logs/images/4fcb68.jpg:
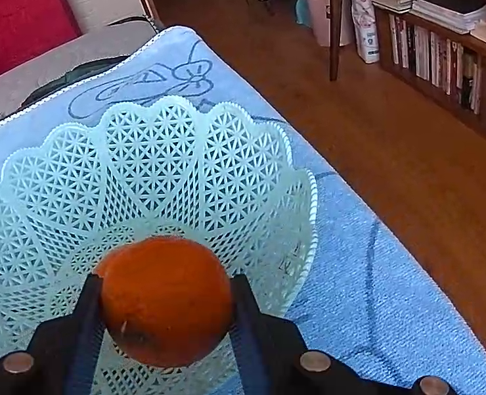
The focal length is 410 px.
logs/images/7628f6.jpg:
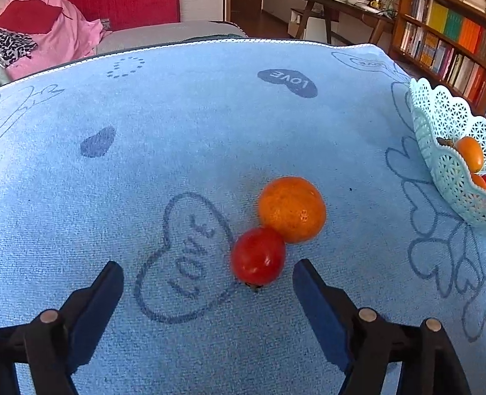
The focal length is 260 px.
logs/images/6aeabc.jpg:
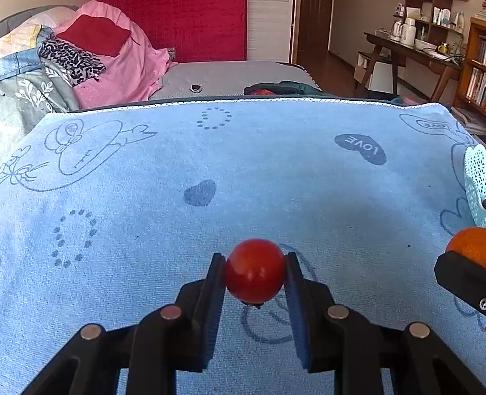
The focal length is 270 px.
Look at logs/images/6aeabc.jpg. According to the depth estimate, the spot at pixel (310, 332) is 7.2 cm from the camera.
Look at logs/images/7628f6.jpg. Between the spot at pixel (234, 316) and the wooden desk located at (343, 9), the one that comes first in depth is the spot at pixel (234, 316).
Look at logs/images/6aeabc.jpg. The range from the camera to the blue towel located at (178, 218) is 23.1 cm.
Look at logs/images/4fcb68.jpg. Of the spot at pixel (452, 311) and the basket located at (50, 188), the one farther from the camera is the basket located at (50, 188).
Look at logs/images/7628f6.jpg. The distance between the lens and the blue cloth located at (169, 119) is 20.6 cm.
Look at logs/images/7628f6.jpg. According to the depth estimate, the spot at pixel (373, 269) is 14.3 cm from the camera.
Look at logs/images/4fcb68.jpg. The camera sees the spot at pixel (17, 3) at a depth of 234.2 cm.
